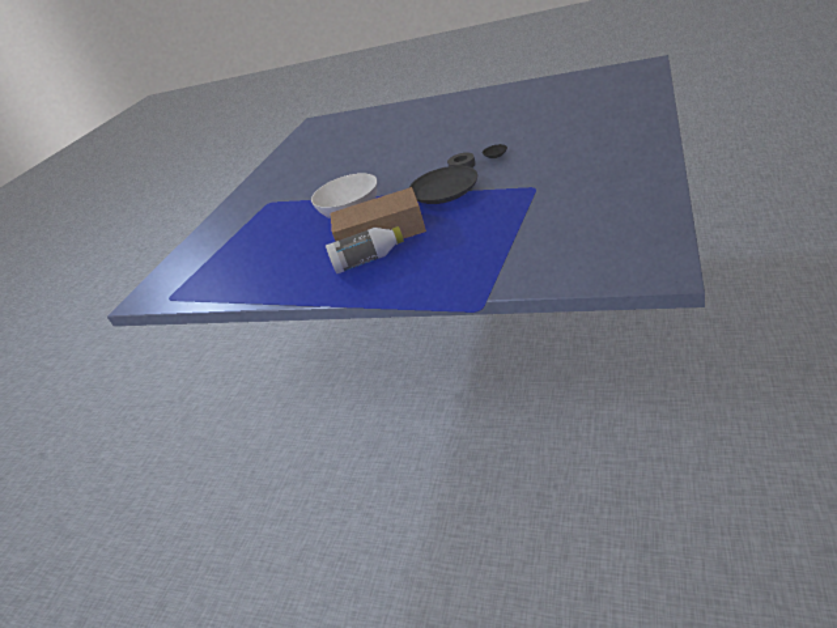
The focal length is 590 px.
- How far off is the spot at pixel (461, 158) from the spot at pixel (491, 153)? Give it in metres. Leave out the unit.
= 0.069
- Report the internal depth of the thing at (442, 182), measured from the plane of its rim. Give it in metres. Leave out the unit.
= 0.015
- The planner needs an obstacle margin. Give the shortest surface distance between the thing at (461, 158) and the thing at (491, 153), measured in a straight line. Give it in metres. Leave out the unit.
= 0.021
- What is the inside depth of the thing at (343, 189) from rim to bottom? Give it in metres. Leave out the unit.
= 0.050
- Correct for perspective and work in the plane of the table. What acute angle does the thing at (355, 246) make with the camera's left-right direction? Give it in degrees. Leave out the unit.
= 15
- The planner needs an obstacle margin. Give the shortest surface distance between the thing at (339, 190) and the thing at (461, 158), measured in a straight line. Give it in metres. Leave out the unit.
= 0.170
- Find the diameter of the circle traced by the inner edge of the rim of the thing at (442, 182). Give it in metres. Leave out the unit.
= 0.143
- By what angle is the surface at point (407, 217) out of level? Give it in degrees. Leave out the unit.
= 89
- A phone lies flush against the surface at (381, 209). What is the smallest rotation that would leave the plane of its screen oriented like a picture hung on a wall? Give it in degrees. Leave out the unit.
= 89
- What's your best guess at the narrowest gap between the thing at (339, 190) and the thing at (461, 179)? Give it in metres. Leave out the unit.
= 0.065
